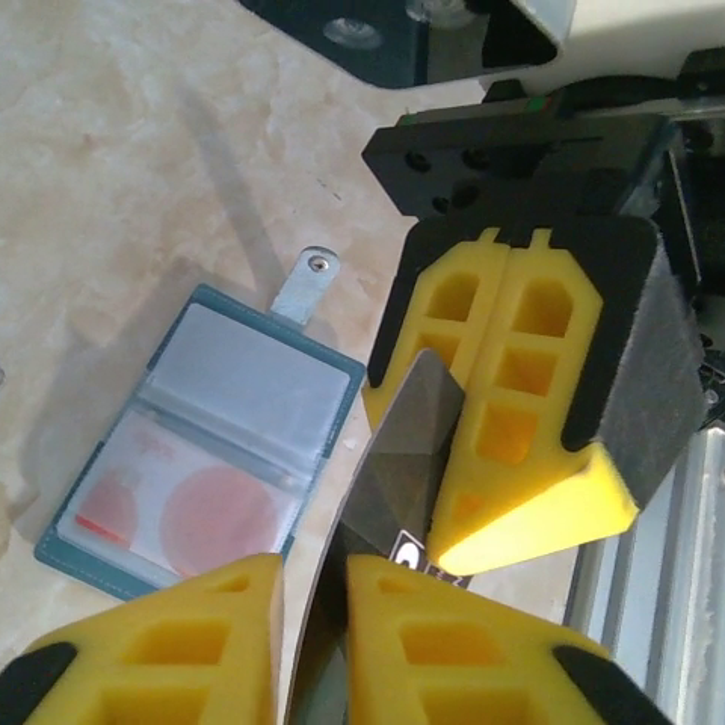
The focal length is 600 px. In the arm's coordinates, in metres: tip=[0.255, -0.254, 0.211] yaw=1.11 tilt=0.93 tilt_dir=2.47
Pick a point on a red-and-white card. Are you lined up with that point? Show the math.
Red-and-white card: pixel (191, 514)
Going straight down, the gripper lands at: (313, 584)
Offset right in the picture ≈ -0.005 m
Offset up in the picture ≈ 0.047 m
Picture right, in the arm's axes = (cos(yaw), sin(yaw)) = (cos(1.11), sin(1.11)) = (0.445, 0.896)
Picture up, in the arm's axes = (-sin(yaw), cos(yaw)) = (-0.896, 0.445)
Move = offset right * picture right + offset up * picture up = -0.005 * (0.445, 0.896) + 0.047 * (-0.896, 0.445) = (-0.044, 0.016) m
New position = tip + move = (0.255, -0.254) + (-0.044, 0.016) = (0.211, -0.238) m
Distance to move = sqrt((-0.044)^2 + 0.016^2) = 0.047 m
Lined up (within 0.02 m)? 0.047 >= 0.02, so no
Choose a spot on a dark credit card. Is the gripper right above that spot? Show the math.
Dark credit card: pixel (407, 453)
Going straight down, the gripper lands at: (313, 584)
Offset right in the picture ≈ 0.015 m
Offset up in the picture ≈ 0.021 m
Picture right, in the arm's axes = (cos(yaw), sin(yaw)) = (cos(1.11), sin(1.11)) = (0.445, 0.896)
Picture up, in the arm's axes = (-sin(yaw), cos(yaw)) = (-0.896, 0.445)
Move = offset right * picture right + offset up * picture up = 0.015 * (0.445, 0.896) + 0.021 * (-0.896, 0.445) = (-0.012, 0.023) m
New position = tip + move = (0.255, -0.254) + (-0.012, 0.023) = (0.243, -0.231) m
Distance to move = sqrt((-0.012)^2 + 0.023^2) = 0.026 m
Lined up (within 0.02 m)? 0.026 >= 0.02, so no
